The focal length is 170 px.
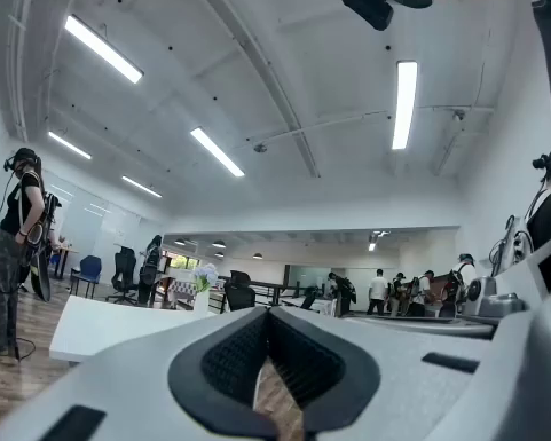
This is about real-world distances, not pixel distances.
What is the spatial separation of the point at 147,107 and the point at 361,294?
7.543 m

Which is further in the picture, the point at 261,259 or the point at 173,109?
the point at 261,259

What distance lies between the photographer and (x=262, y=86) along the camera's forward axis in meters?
2.106

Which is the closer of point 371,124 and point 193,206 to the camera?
point 371,124

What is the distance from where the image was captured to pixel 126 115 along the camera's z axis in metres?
2.683

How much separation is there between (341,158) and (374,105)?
1269 millimetres

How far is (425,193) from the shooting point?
2.841 m

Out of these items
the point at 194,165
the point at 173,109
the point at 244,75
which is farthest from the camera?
the point at 194,165

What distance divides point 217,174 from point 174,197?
2.527 m

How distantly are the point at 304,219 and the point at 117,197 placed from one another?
218.79 inches

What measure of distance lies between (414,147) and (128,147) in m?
6.663

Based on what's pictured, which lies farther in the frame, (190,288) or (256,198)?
(256,198)

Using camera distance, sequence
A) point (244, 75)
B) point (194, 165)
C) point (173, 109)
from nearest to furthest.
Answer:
1. point (244, 75)
2. point (173, 109)
3. point (194, 165)

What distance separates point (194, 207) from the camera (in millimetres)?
5480

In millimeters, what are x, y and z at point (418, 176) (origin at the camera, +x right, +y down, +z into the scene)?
(2947, -908, 2959)

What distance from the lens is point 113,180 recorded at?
4050 millimetres

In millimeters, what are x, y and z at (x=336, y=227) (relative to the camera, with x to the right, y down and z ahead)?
(1236, 136, 3424)

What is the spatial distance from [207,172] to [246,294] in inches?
151.59

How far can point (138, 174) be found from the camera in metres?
4.699

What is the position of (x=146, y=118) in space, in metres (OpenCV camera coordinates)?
(-2.733, -2.210, 2.847)

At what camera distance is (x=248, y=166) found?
419.2 centimetres

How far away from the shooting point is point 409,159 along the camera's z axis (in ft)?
9.437

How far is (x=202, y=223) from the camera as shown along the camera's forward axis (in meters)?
5.080
